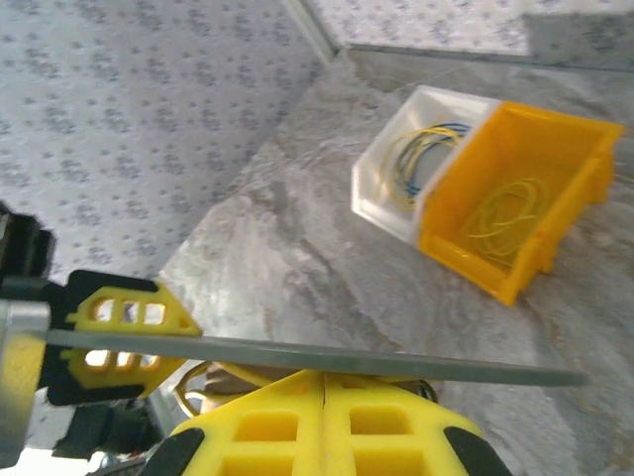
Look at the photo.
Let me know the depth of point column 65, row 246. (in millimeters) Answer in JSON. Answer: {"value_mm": 720}
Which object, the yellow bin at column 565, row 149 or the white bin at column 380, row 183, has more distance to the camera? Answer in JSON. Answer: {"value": "white bin"}
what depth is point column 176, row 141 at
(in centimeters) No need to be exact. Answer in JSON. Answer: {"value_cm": 76}
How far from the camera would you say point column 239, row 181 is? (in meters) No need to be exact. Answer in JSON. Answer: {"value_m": 0.79}
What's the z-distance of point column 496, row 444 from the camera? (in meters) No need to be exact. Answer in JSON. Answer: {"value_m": 0.34}
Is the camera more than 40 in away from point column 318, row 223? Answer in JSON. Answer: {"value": false}
